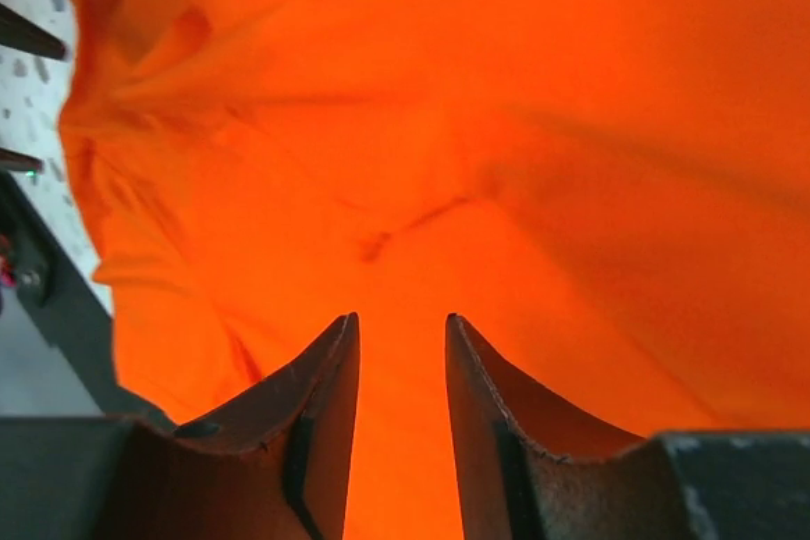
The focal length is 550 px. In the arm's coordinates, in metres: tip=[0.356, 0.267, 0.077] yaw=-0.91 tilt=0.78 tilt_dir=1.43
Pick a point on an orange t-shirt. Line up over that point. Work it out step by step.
Orange t-shirt: at (551, 131)
Going straight down, the gripper lands at: (502, 262)
Gap right in the picture ≈ 0.016 m
Gap up in the picture ≈ 0.048 m
Picture right, in the arm's axes = (cos(yaw), sin(yaw)) = (cos(-0.91), sin(-0.91)) = (0.614, -0.790)
Picture up, in the arm's axes = (-sin(yaw), cos(yaw)) = (0.790, 0.614)
Move = gap right · picture right + gap up · picture up = 0.016 · (0.614, -0.790) + 0.048 · (0.790, 0.614) = (0.048, 0.017) m
Goal = tip + move = (0.356, 0.267) + (0.048, 0.017) = (0.404, 0.284) m
Length of the move = √(0.048² + 0.017²) = 0.051 m
Lined up before the move (within 0.02 m)? 0.051 ≥ 0.02, so no
